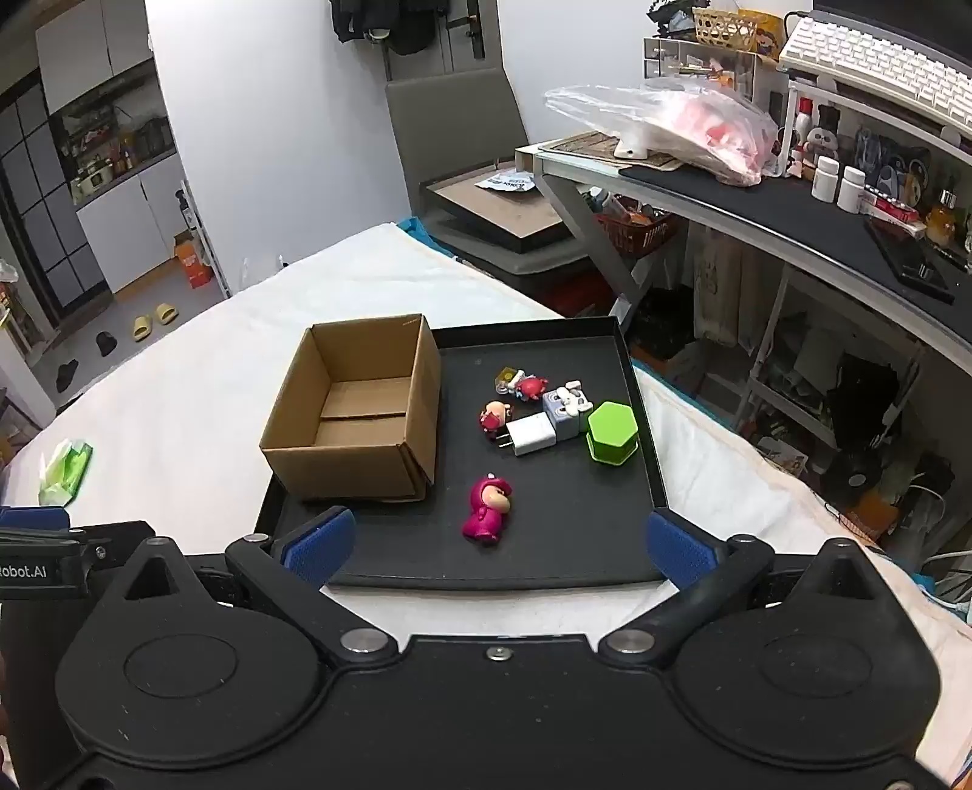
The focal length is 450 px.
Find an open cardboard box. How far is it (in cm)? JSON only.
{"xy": [359, 414], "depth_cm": 53.2}
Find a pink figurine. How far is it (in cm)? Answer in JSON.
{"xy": [489, 501], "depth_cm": 40.9}
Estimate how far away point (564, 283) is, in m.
0.90
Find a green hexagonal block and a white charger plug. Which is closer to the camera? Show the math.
Green hexagonal block: at (612, 433), depth ≈ 42.9 cm
White charger plug: at (531, 435), depth ≈ 47.5 cm
Depths: 42.9 < 47.5
Closer: green hexagonal block
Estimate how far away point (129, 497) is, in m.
0.47
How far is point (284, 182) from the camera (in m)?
1.50
